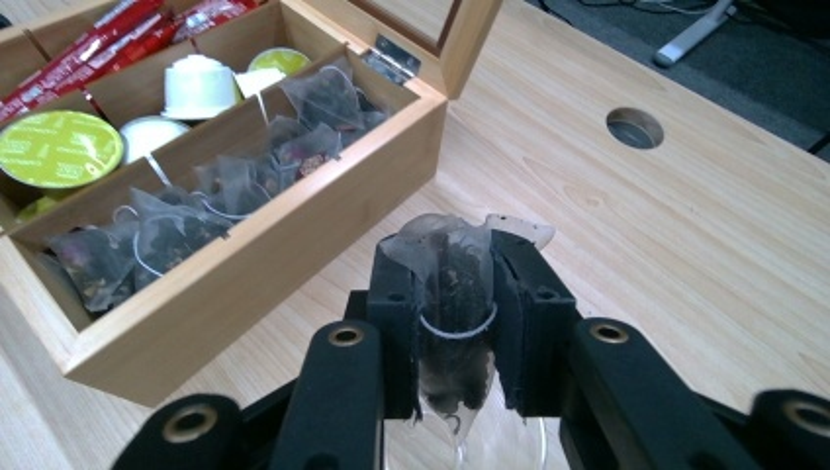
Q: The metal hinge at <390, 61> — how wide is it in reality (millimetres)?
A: 20 millimetres.
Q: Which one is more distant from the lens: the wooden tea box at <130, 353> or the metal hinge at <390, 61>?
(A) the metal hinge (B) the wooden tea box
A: A
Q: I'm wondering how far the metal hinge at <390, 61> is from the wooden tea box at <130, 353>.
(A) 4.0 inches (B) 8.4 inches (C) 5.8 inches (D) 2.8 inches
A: B
